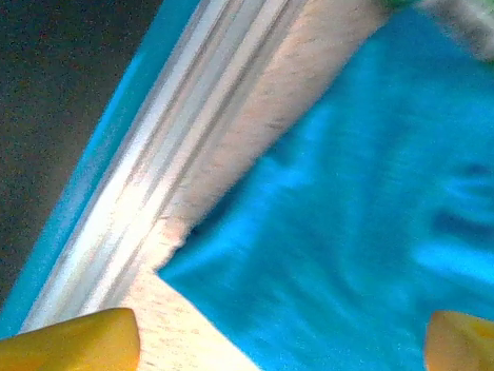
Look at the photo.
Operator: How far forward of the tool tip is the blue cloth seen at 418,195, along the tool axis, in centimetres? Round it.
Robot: Still 7 centimetres.
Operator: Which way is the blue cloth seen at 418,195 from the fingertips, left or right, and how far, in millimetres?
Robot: From here, 53 millimetres right.
